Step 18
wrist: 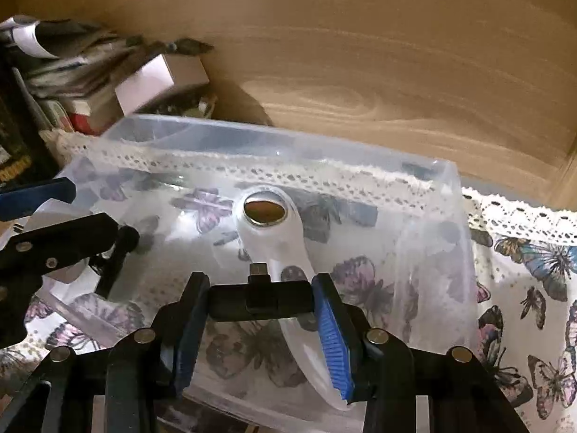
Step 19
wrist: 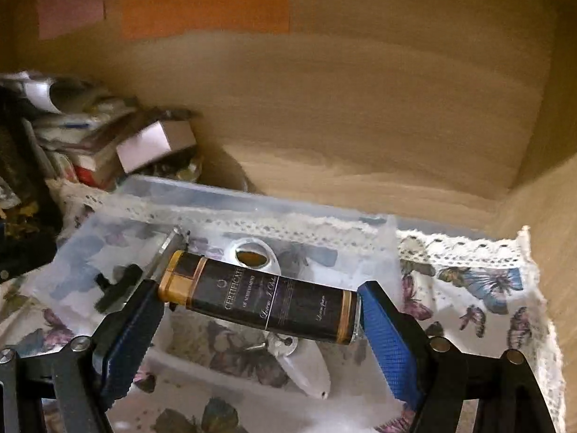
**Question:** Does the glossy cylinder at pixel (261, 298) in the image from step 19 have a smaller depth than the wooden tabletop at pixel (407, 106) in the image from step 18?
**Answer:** Yes

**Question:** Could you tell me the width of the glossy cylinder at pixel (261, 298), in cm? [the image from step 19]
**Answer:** 2.2 cm

